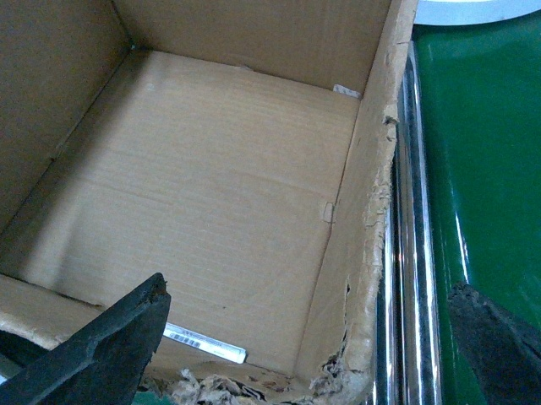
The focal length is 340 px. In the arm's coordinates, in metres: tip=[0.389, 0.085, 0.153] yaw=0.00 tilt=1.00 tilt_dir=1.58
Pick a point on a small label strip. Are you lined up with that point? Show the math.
Small label strip: at (194, 339)
Where the gripper would land, going straight down: (290, 348)
Error right in the picture ~ -0.078 m
Error up in the picture ~ 0.005 m
Picture right, in the arm's axes = (cos(yaw), sin(yaw)) = (cos(0.00), sin(0.00)) = (1.000, 0.000)
Picture up, in the arm's axes = (-sin(yaw), cos(yaw)) = (0.000, 1.000)
Move = error right * picture right + error up * picture up = -0.078 * (1.000, 0.000) + 0.005 * (0.000, 1.000) = (-0.078, 0.005) m
Target = tip + move = (0.389, 0.085) + (-0.078, 0.005) = (0.311, 0.090) m
Length of the move = sqrt((-0.078)**2 + 0.005**2) = 0.078 m
Lined up (within 0.02 m)? 0.078 >= 0.02, so no
